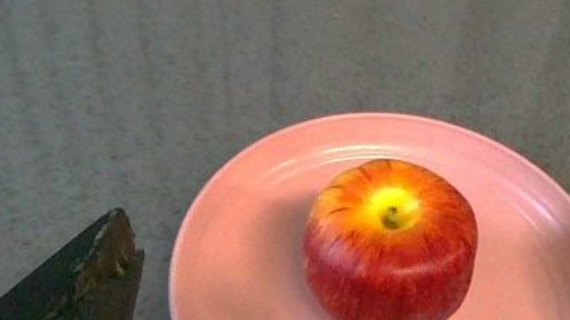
Relative to the gripper, is the apple on the right?
(1) No (2) Yes
Answer: 2
Which vertical direction in the image takes the gripper away from the apple, down or up?
(1) up (2) down
Answer: 1
